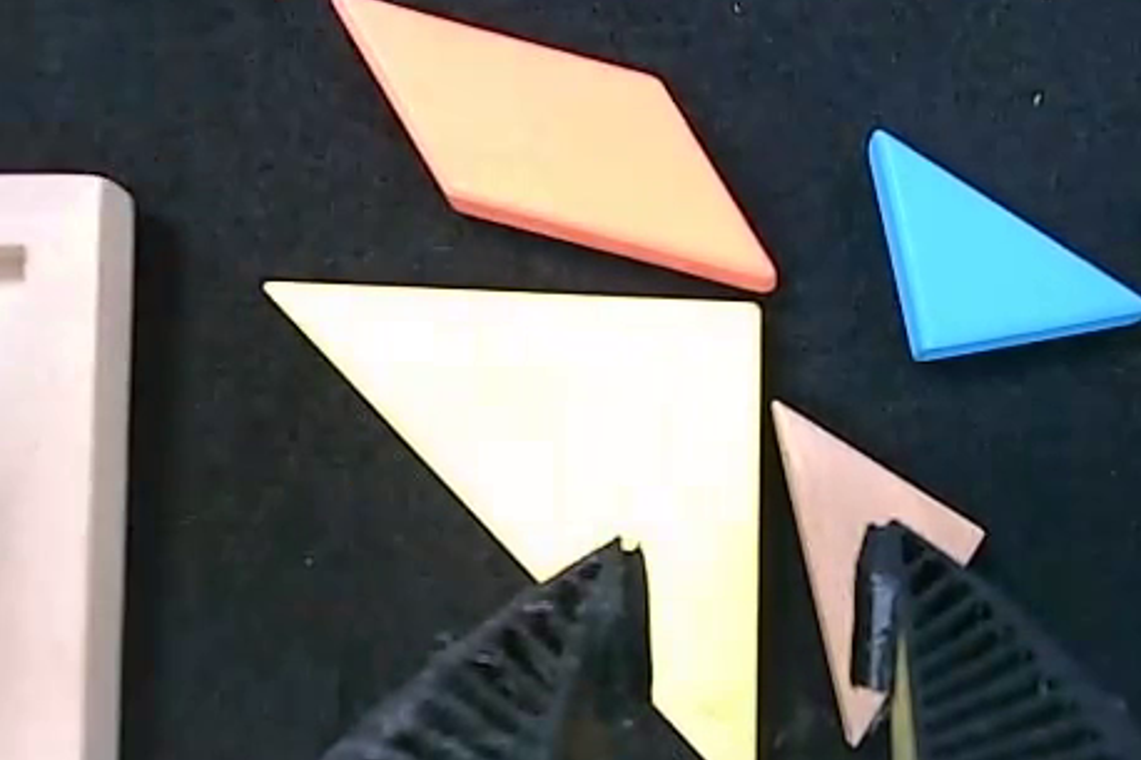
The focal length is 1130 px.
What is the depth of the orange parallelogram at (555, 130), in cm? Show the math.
Physical size ≈ 2.8 cm
Opposite edges: (528, 230), (577, 55)
Size in pixels = √((577 - 528)² + (230 - 55)²) = 182 px
Distance = focal length · physical size / size in pixels = 1130 · 2.8 / 182 = 17.4 cm
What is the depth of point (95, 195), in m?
0.160
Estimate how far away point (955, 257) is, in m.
0.163
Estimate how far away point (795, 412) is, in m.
0.167
